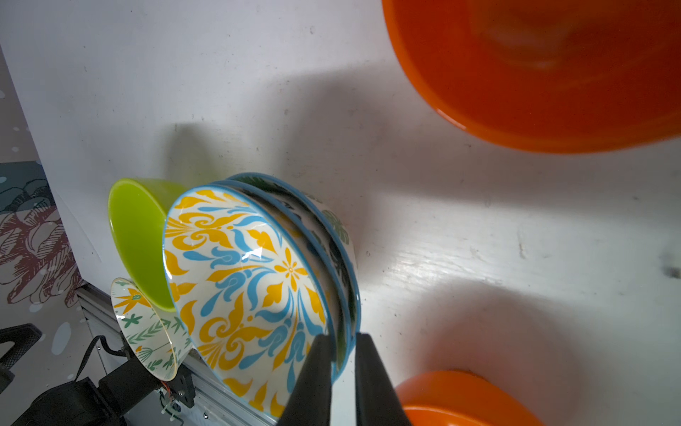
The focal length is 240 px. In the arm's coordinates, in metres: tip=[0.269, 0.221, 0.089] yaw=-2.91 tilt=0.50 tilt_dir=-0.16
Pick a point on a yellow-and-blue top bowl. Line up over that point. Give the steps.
Yellow-and-blue top bowl: pixel (243, 273)
Going straight down, the gripper lands at: (341, 347)
Gap right in the picture: about -0.092 m
Gap up in the picture: about -0.009 m, ignoring height (the point only appears above the landing spot because of the viewpoint)
Picture right, in the arm's axes = (cos(yaw), sin(yaw)) = (cos(-2.91), sin(-2.91)) = (-0.973, -0.230)
Picture up, in the arm's axes = (-sin(yaw), cos(yaw)) = (0.230, -0.973)
Move = gap right * picture right + gap up * picture up = -0.092 * (-0.973, -0.230) + (-0.009) * (0.230, -0.973) = (0.087, 0.030) m
New position = tip + move = (0.269, 0.221) + (0.087, 0.030) = (0.356, 0.251) m
Distance to move = sqrt(0.087^2 + 0.030^2) = 0.092 m
Already lined up (within 0.02 m)? 0.092 >= 0.02, so no
